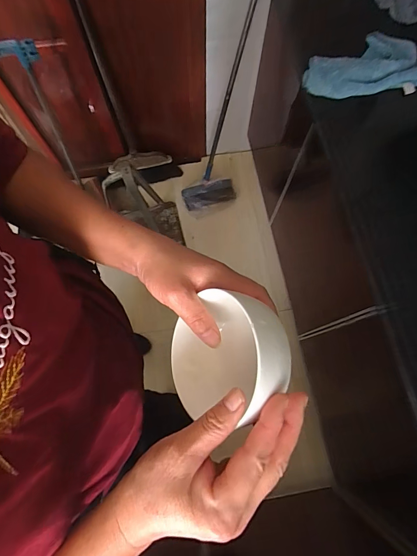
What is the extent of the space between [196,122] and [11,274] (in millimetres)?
1324

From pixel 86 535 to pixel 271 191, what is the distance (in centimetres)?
145.5

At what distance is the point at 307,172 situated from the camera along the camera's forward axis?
55.05 inches

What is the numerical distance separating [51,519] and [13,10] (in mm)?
1131

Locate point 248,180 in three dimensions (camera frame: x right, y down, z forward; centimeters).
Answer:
(19.1, -46.9, 152.5)

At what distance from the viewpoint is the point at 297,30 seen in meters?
0.97

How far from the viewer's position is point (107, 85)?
112.2cm

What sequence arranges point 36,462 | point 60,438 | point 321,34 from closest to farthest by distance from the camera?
point 36,462
point 60,438
point 321,34

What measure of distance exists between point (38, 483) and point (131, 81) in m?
1.29

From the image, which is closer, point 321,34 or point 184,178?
point 321,34

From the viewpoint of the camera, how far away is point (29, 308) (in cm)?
20.3

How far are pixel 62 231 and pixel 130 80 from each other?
1.10 metres

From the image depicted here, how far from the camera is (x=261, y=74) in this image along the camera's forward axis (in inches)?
45.54

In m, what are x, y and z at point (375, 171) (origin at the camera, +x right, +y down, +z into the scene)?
(0.673, -0.436, 1.305)

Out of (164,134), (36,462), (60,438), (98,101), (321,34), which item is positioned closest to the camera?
(36,462)

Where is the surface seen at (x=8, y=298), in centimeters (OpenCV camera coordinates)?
(-11.6, 1.1, 18.8)

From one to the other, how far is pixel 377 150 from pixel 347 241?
434 millimetres

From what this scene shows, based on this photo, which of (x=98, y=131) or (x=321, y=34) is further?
(x=98, y=131)

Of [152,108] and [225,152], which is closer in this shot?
[152,108]

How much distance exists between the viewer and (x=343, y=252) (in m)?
1.56

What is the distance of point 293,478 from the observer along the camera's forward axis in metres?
1.22

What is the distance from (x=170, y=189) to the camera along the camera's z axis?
4.984 feet

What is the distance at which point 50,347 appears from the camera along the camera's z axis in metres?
0.22
